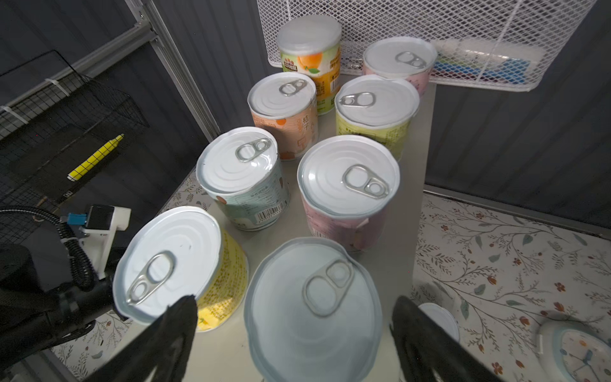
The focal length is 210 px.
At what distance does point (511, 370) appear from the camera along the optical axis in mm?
380

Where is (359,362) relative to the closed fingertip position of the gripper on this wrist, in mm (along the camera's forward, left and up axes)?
(7, -32, -28)

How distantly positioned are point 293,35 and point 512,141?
0.498 metres

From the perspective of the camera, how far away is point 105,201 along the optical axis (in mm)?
607

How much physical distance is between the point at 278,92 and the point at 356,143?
11.1 cm

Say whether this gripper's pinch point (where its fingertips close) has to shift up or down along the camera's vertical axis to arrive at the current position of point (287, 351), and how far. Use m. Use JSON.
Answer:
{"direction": "down", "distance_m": 0.029}

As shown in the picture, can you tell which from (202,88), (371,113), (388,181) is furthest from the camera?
(202,88)

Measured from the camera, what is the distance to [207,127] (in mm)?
858

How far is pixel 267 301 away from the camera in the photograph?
0.124 meters

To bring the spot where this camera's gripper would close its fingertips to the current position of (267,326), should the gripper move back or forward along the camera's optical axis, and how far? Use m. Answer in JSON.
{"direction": "forward", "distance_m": 0.023}

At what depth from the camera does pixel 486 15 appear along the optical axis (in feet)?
0.773

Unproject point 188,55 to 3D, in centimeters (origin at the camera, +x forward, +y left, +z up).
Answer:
(64.7, 32.0, 37.0)

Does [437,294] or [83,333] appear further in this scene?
[437,294]

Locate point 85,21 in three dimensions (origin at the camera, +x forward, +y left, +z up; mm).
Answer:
(483, 471, 349)

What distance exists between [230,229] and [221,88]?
1.990 feet

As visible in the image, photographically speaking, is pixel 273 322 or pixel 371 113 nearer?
pixel 273 322

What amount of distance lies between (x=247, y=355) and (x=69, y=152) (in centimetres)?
53.4

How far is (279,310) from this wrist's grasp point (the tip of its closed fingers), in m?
0.031

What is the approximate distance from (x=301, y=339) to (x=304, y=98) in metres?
0.196

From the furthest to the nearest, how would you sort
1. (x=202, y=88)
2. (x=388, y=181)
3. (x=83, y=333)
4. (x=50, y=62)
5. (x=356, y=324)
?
(x=202, y=88), (x=50, y=62), (x=83, y=333), (x=388, y=181), (x=356, y=324)

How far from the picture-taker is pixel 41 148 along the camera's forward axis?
17.67 inches

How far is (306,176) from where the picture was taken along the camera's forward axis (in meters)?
0.169

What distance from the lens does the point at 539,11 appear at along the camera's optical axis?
217 millimetres

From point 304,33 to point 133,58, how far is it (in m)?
0.585

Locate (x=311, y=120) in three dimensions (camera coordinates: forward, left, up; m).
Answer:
(0.233, -0.018, 0.066)

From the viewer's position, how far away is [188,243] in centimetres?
15.3

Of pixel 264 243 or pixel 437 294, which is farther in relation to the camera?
pixel 437 294
